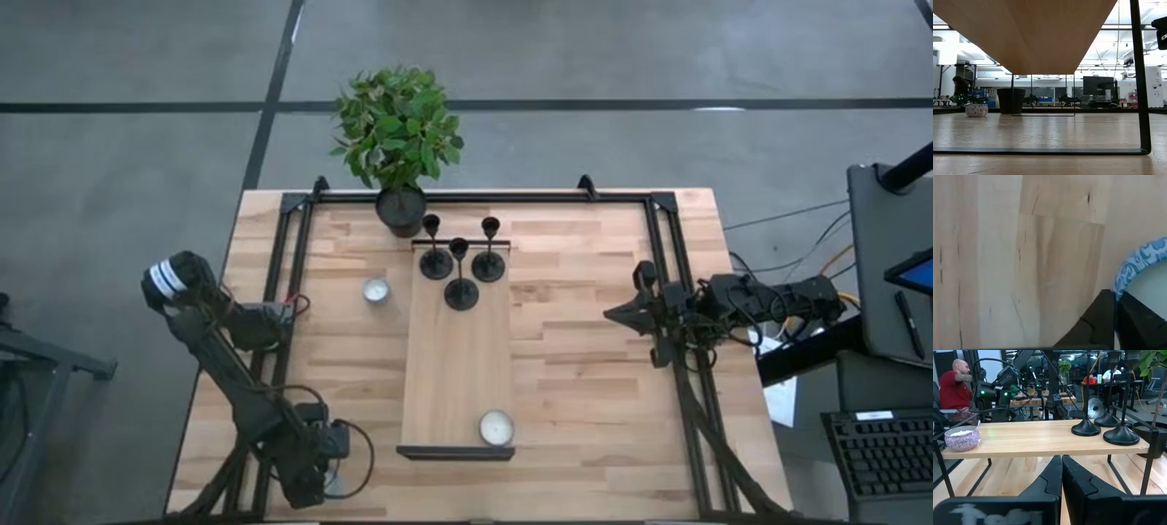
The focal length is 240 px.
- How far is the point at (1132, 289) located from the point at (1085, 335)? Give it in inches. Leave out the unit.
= 1.8
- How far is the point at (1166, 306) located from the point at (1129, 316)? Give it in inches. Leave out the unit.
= 1.5
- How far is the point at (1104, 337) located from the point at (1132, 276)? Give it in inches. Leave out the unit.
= 1.5
